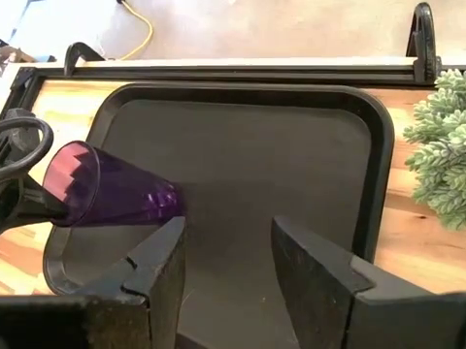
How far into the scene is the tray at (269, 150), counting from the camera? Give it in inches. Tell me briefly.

It's about 16.2 inches away.

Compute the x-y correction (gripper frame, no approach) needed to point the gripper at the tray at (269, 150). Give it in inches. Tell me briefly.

Move the gripper 2.9 inches right and 2.3 inches down.

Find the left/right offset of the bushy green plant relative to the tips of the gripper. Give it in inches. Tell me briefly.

6.4 inches right or so.

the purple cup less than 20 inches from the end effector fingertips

Yes.

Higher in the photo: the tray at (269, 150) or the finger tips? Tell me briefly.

In the photo, the tray at (269, 150) appears higher than the finger tips.

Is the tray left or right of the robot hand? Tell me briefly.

Right.

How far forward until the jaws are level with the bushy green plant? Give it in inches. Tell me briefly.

4.5 inches along the approach axis.

